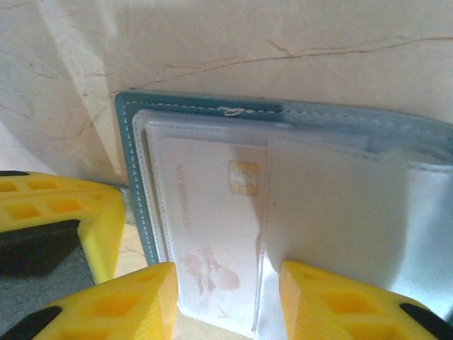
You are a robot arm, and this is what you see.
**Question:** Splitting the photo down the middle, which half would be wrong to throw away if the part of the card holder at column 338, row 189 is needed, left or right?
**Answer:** Right.

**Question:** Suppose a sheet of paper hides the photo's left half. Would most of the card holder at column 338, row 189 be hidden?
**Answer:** No.

